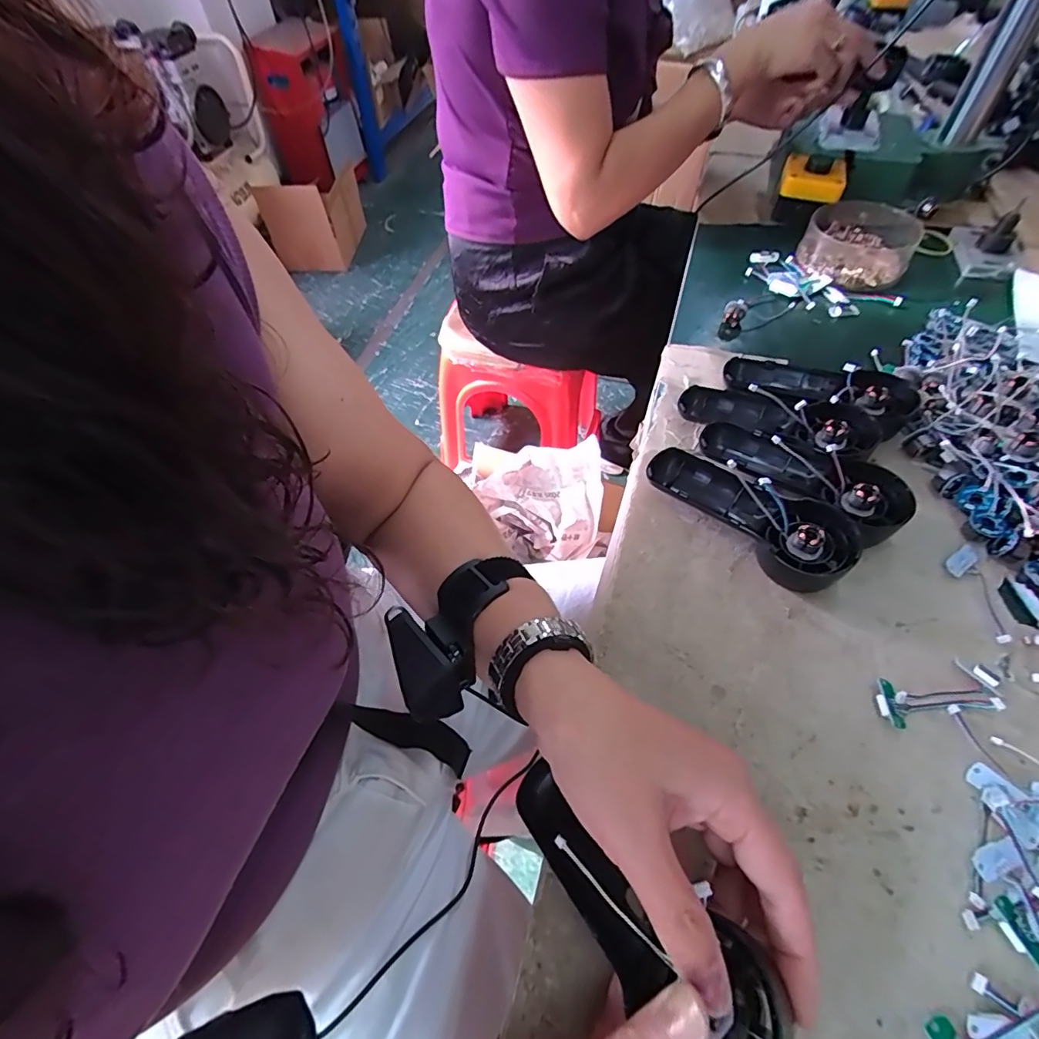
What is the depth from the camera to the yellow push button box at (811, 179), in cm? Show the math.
Edge pixels: (780, 178), (847, 178)
True size parallel to the image plane ≈ 8.1 cm
Size in pixels = 847 − 780 = 67 px
Focal length ≈ 510 px
Depth = focal length × true size / size in pixels = 510 × 8.1 / 67 = 61.7 cm
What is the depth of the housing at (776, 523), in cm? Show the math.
Edge pixels: (647, 466), (851, 569)
True size parallel to the image plane ≈ 16.9 cm
Size in pixels = √((851 − 647)² + (569 − 466)²) = 229 px
Depth = focal length × true size / size in pixels = 510 × 16.9 / 229 = 37.6 cm
